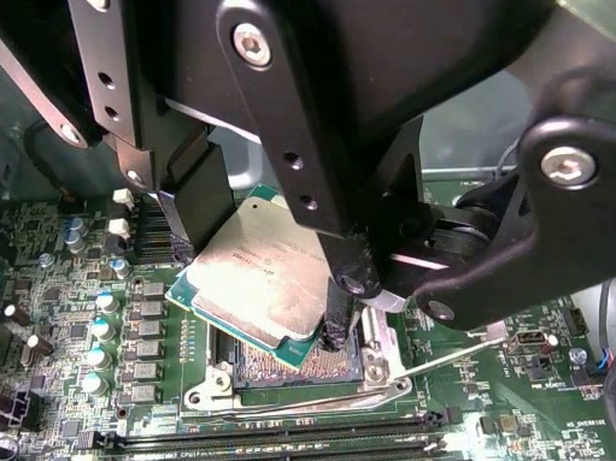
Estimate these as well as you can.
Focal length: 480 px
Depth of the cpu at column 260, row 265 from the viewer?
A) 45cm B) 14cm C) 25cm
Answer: B) 14cm
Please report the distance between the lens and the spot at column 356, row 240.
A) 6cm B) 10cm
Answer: B) 10cm
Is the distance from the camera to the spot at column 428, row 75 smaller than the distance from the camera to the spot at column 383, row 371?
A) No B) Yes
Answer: B) Yes
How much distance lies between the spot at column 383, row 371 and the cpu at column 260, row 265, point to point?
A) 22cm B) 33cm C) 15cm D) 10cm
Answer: D) 10cm
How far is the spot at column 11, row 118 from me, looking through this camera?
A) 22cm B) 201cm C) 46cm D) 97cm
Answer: A) 22cm
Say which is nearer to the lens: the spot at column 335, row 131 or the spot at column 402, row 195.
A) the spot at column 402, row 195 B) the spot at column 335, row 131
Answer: B) the spot at column 335, row 131
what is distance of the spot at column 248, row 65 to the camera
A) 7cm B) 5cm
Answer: A) 7cm
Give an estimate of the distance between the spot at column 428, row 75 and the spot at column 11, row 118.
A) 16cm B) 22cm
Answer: B) 22cm
